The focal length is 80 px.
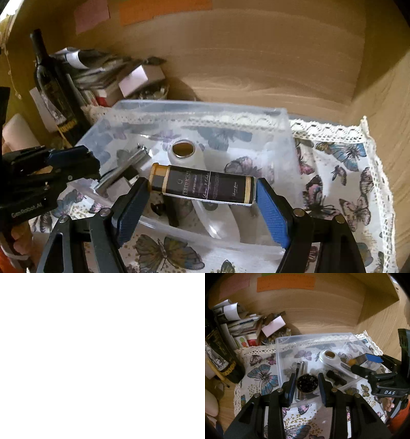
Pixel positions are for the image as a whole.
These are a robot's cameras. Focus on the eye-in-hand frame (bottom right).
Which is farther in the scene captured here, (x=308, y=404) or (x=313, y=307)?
(x=313, y=307)

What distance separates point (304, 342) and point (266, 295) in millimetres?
216

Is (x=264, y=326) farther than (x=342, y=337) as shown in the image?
No

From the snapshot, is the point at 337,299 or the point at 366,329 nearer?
the point at 337,299

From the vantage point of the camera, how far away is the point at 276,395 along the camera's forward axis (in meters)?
0.067

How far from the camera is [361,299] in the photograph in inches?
10.82

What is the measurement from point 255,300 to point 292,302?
0.138 meters

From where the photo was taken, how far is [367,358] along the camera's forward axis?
0.167 m

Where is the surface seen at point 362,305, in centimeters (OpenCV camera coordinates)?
(32.3, -29.6, 30.3)

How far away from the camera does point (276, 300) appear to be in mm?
210

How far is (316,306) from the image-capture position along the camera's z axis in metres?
0.275

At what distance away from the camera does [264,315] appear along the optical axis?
0.231 metres

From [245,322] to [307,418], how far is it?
26.5 cm

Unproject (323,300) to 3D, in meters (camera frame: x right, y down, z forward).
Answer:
(0.066, -0.226, 0.260)

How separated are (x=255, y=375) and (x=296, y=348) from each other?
15.9 cm

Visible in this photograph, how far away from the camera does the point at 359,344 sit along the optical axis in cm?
22.0

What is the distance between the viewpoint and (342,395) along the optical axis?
0.065 m
